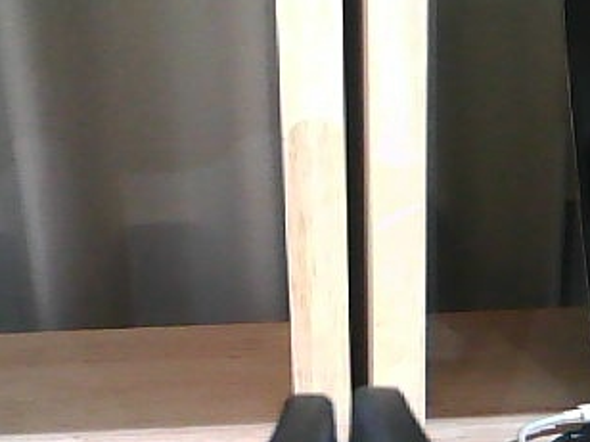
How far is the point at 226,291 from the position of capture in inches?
26.53

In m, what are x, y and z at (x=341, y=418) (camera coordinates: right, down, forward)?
(0.009, 0.038, 0.183)

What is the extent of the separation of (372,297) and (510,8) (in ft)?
1.26

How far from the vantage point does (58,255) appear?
2.179 ft

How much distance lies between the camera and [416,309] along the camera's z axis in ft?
0.95

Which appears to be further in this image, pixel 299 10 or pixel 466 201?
pixel 466 201

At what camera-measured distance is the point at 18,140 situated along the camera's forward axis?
0.64 m

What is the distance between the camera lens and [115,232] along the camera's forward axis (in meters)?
0.66

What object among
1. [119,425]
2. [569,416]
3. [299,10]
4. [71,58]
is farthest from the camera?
[71,58]

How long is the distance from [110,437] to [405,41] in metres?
0.31

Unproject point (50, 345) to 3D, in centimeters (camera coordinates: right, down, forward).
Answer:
(-15.4, 7.9, 61.1)

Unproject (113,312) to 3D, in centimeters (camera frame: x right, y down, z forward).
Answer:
(-12.7, 6.5, 67.6)

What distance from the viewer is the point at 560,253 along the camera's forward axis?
2.141 feet

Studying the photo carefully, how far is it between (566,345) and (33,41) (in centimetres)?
38.8

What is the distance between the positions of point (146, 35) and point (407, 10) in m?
0.39

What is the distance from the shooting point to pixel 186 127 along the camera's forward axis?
64.6 centimetres

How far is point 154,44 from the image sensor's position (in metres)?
0.63

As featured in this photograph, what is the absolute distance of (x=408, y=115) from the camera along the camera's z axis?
27.2 centimetres

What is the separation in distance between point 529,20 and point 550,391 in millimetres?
250

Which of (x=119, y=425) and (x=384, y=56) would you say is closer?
(x=384, y=56)

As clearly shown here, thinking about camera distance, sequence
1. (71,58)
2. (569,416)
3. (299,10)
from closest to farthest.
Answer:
(299,10), (569,416), (71,58)

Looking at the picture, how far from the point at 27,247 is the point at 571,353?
369 mm

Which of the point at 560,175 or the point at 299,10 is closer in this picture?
the point at 299,10
